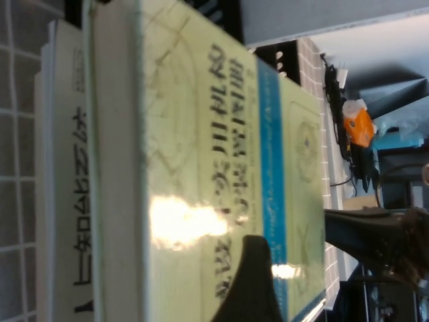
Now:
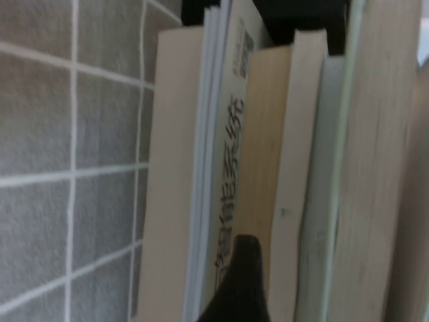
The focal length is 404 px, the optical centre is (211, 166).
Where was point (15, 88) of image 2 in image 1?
out of view
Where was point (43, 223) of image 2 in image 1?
out of view
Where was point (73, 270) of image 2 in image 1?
out of view
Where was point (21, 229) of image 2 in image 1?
out of view
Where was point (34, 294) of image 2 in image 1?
out of view
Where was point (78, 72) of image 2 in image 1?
out of view
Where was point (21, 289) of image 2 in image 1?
out of view
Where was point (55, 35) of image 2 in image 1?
out of view
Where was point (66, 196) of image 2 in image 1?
out of view
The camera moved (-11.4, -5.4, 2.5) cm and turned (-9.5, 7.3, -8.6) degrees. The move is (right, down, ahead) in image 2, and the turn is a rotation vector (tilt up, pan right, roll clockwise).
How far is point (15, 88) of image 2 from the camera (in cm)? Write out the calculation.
Same point in image 1: out of view, so can't triangulate
Depth ≈ 14.2 cm
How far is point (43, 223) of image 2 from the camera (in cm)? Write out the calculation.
Same point in image 1: out of view, so can't triangulate
Depth ≈ 15.7 cm
